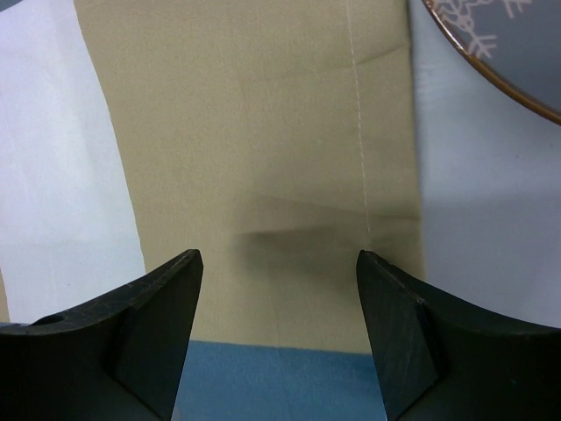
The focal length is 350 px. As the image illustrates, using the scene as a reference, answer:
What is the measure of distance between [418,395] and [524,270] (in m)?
0.083

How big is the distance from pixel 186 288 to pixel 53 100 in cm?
14.9

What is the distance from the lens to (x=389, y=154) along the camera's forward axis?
0.139m

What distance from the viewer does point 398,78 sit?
0.133m

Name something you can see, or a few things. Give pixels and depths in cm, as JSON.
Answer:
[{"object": "grey plate", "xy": [505, 36], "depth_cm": 10.6}]

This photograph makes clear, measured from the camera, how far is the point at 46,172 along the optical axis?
210 mm

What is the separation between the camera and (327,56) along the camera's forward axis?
140 mm

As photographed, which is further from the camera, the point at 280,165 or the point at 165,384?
the point at 280,165

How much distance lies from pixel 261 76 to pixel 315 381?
14.9 centimetres

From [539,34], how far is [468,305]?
0.087m

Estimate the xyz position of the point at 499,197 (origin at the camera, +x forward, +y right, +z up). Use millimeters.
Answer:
(131, 85, 4)

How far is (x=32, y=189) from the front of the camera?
21.7cm

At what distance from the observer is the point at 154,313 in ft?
0.317

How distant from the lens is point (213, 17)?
6.04 inches

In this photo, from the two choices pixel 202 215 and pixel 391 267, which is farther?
pixel 202 215

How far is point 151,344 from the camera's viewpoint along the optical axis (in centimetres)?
9.4

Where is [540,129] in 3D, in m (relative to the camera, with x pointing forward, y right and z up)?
(0.122, 0.094, 0.028)
